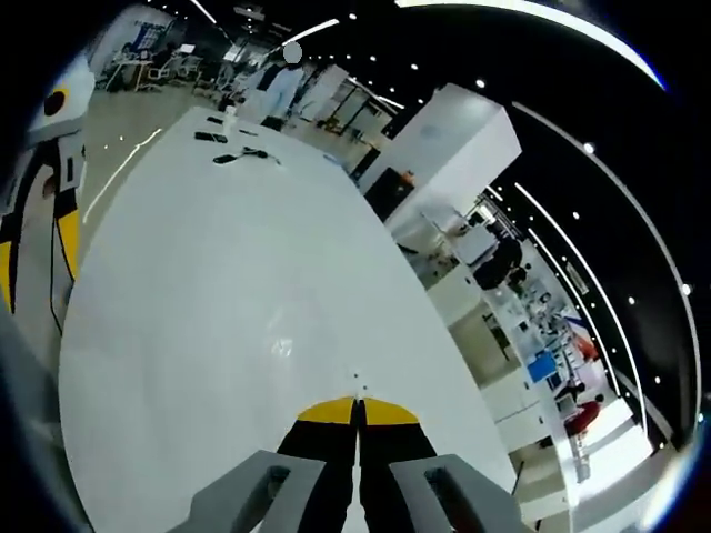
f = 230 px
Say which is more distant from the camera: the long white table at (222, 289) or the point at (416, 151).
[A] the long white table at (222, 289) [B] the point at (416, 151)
B
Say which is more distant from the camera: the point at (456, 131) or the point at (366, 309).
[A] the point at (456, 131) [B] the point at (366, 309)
A
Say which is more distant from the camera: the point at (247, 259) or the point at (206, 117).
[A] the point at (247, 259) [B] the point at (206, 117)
B
